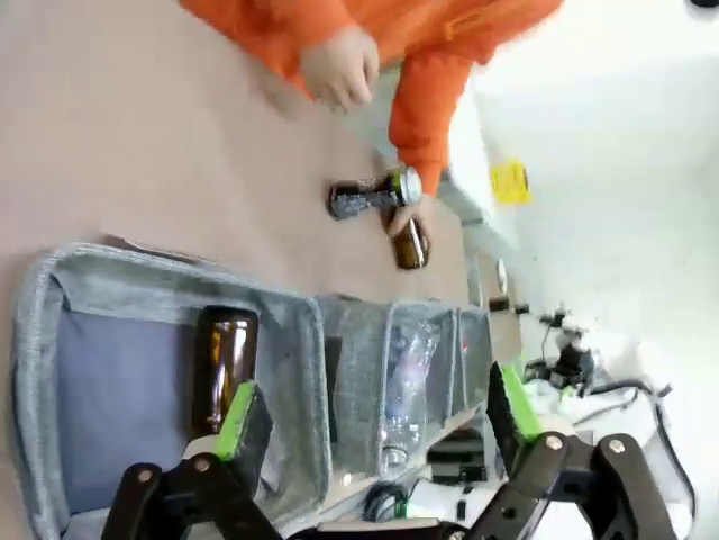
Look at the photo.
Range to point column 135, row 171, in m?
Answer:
Roughly 0.32 m.
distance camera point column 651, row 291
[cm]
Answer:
I'd estimate 260 cm.
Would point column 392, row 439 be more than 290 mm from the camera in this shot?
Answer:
Yep
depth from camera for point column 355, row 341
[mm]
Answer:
Roughly 458 mm.
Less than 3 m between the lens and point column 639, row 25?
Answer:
Yep
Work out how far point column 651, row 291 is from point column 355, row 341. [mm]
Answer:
It comes to 3118 mm.
